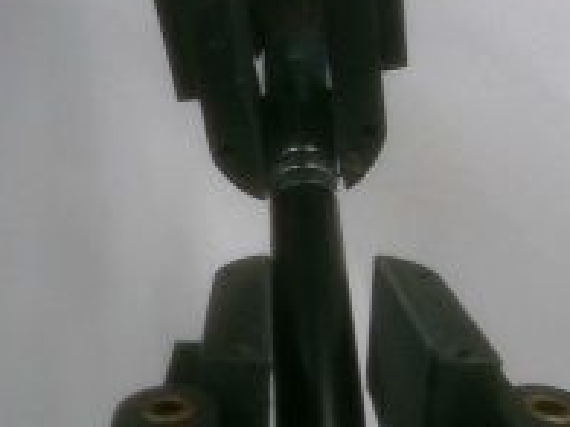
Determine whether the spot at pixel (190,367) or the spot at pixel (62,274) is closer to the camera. The spot at pixel (190,367)
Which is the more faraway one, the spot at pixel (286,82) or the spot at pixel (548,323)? The spot at pixel (548,323)
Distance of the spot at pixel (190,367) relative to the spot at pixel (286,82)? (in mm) About 68 millimetres
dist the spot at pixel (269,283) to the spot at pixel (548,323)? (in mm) About 148 millimetres
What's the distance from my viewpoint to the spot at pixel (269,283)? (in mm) About 91 millimetres
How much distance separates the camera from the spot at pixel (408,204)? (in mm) About 246 millimetres
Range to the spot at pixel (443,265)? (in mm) About 225 millimetres
